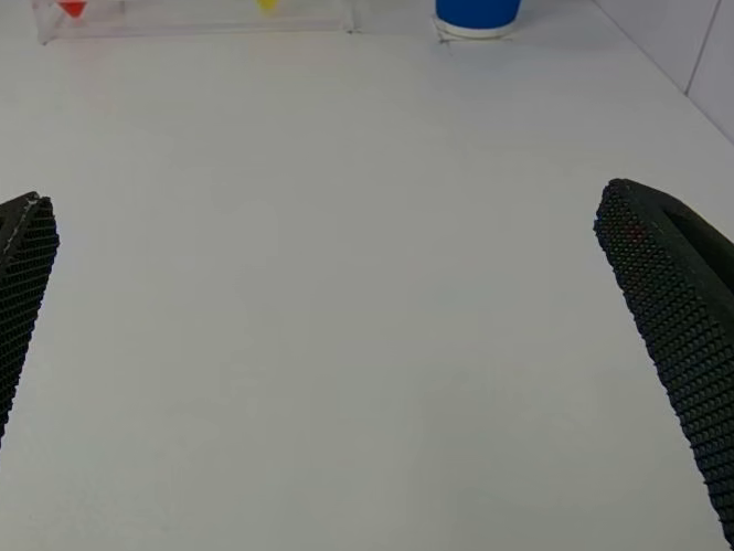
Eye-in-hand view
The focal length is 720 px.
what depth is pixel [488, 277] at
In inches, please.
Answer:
13.0 in
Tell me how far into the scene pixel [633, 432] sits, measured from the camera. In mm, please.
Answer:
271 mm
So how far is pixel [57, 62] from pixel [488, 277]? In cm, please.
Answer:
34.5 cm
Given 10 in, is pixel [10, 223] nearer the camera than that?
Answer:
yep
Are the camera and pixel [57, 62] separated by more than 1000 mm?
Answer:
nope
